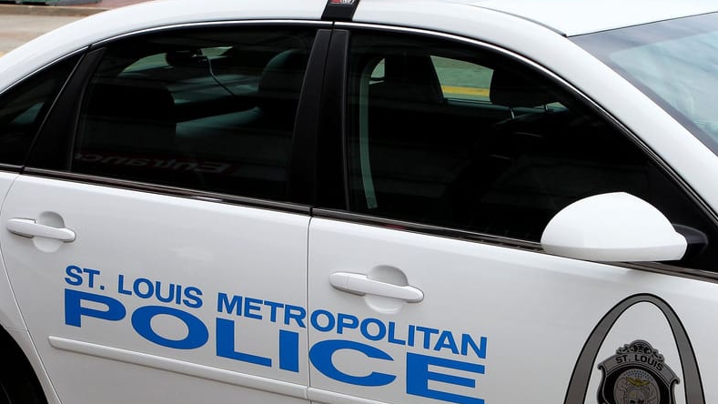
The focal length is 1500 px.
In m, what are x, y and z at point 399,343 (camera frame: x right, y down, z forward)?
(0.09, 0.32, 3.40)

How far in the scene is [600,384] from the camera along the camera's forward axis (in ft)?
10.3

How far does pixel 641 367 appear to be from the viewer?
121 inches

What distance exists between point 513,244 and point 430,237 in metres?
0.21

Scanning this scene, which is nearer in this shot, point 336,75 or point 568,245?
point 568,245

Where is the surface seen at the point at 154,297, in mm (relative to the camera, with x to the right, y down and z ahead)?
(-522, 243, 3833)

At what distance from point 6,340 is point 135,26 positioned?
3.10 feet

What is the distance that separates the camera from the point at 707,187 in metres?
3.09

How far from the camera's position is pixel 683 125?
127 inches

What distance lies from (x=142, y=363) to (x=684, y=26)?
5.32 feet

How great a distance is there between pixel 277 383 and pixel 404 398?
37 cm

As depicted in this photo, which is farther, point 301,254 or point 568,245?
point 301,254

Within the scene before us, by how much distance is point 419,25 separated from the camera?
3599 mm

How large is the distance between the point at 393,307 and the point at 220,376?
566 mm

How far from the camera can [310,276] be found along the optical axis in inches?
140

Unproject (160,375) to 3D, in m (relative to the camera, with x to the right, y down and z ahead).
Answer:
(-0.51, 0.45, 3.86)

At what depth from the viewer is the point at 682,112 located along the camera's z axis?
3284mm

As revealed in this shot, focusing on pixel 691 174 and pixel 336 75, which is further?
pixel 336 75

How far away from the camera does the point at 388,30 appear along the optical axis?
12.0 ft

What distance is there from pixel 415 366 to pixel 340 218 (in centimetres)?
42

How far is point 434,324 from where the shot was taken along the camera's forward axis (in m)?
3.35
